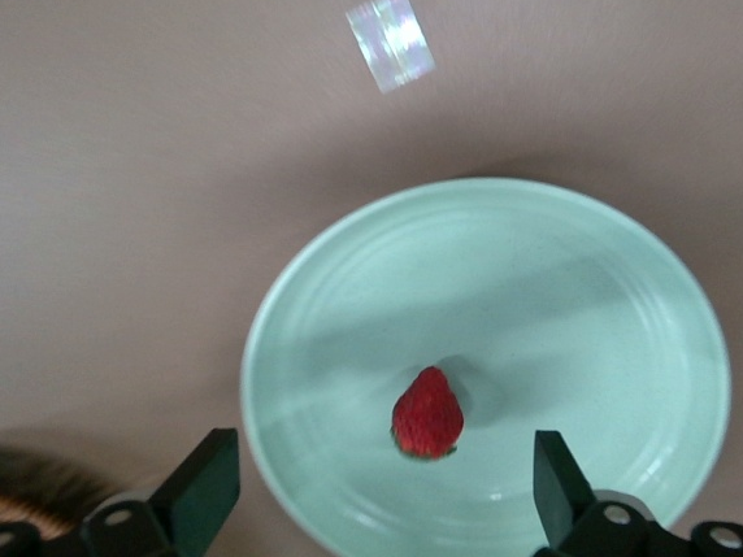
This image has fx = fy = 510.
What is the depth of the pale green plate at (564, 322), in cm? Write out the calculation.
Physical span ≈ 18.9 cm
Edge pixels: (243, 368), (728, 368)
Span in the image = 728 − 243 = 485 px
Distance = focal length × physical span / span in the image = 510 × 18.9 / 485 = 19.9 cm
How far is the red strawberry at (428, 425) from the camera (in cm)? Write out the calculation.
Physical span ≈ 3.1 cm
Edge pixels: (409, 386), (444, 456)
Span in the image = √((444 − 409)² + (456 − 386)²) = 78 px
Distance = focal length × physical span / span in the image = 510 × 3.1 / 78 = 20.3 cm
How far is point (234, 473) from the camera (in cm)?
14.7
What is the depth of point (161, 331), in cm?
23.0
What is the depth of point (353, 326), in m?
0.22
